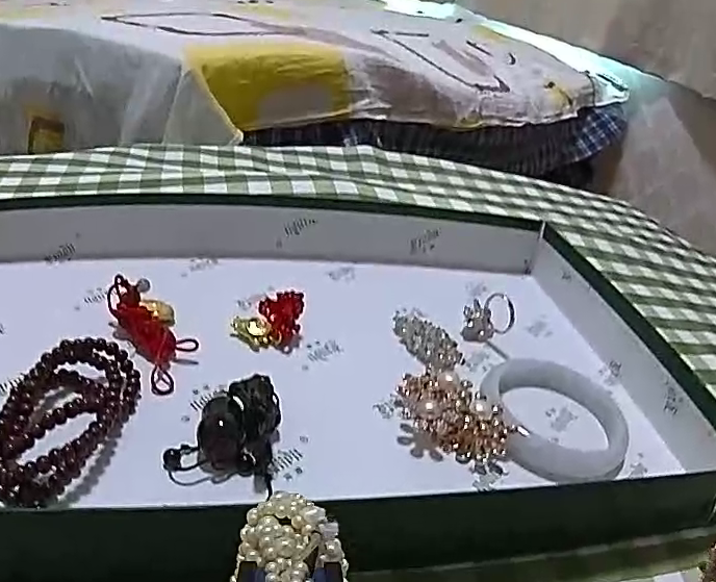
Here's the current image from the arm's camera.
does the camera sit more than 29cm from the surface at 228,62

Yes.

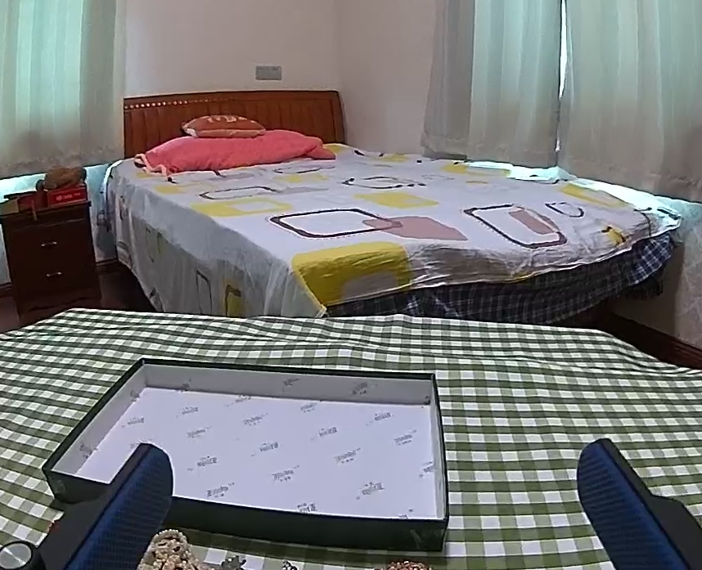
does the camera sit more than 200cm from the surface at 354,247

No.

